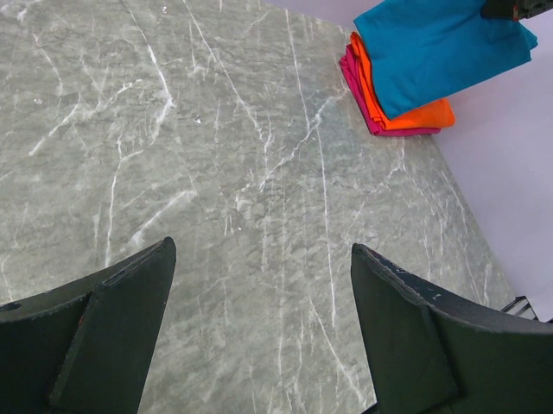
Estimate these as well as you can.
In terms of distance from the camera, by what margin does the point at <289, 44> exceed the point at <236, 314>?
0.268 metres.
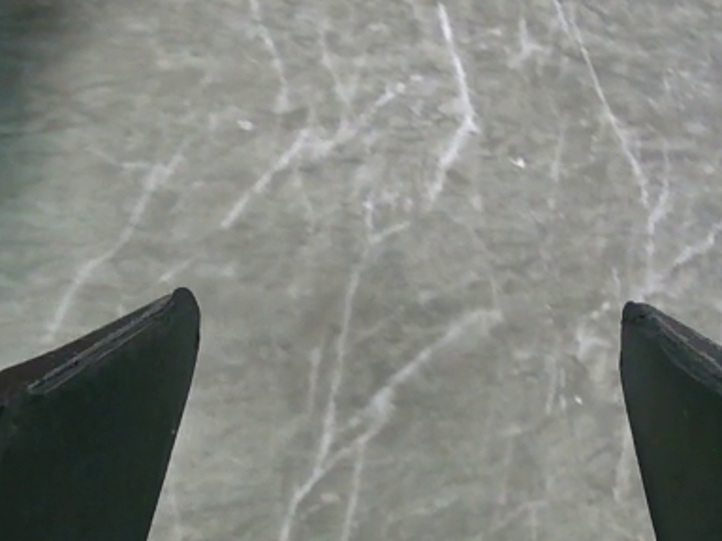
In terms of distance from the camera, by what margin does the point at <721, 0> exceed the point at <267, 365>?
0.188 metres.
